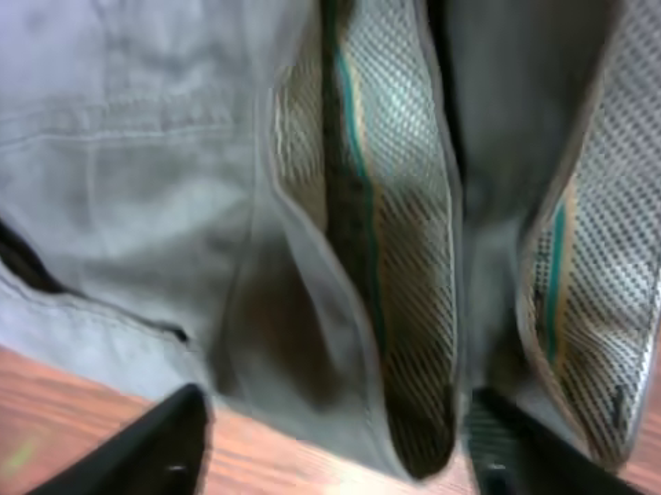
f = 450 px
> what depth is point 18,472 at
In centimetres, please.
Its depth is about 31.7cm.
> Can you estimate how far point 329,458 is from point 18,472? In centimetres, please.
Looks like 25.9cm.
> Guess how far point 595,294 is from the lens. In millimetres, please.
It's roughly 96mm from the lens.
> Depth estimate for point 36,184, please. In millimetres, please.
Around 157mm.
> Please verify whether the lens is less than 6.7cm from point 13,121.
No.
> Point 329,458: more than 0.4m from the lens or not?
No.
